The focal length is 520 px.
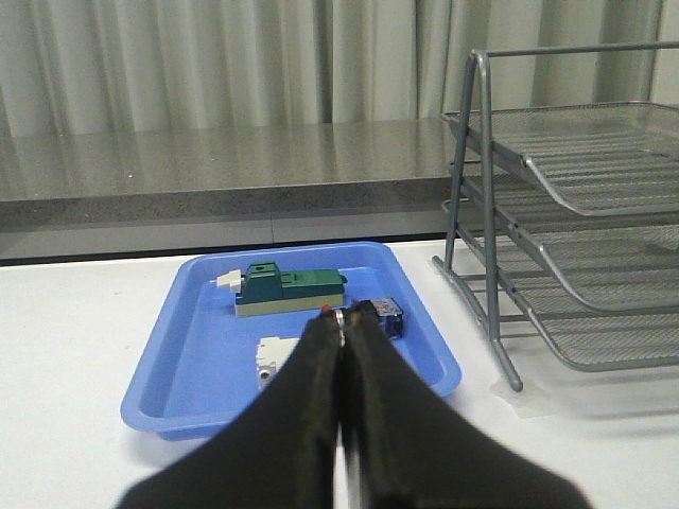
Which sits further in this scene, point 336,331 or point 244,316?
point 244,316

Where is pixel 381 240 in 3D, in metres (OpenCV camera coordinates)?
(0.062, 0.014, 0.777)

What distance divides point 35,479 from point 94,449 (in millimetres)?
42

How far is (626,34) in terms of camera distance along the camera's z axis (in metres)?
1.27

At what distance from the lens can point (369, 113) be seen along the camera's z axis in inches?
52.02

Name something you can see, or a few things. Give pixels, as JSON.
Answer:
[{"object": "button", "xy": [385, 315]}]

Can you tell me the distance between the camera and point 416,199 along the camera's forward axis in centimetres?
75.2

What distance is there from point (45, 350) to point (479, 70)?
0.50 metres

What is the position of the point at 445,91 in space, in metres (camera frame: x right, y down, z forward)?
(0.259, -0.345, 1.292)

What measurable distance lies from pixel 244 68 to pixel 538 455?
1.12 metres

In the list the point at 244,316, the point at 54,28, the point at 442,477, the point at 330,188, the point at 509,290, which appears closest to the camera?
the point at 442,477

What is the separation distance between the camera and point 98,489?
35.9 cm

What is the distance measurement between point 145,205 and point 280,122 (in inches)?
25.87

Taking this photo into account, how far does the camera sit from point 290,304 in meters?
0.57

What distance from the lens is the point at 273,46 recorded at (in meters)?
1.26

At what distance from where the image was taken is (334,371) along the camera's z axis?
100 mm

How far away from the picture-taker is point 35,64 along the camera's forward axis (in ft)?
4.06

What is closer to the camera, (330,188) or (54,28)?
(330,188)
